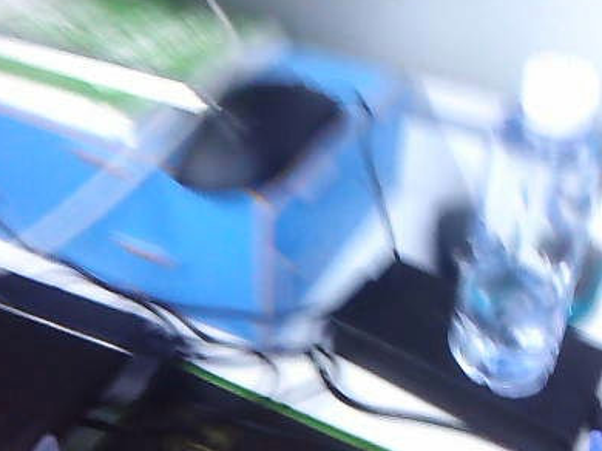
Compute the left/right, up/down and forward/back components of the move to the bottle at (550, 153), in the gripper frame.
Right: 7.5 centimeters, then down: 7.8 centimeters, then forward: 19.8 centimeters.
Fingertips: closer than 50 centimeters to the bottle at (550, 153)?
Yes.
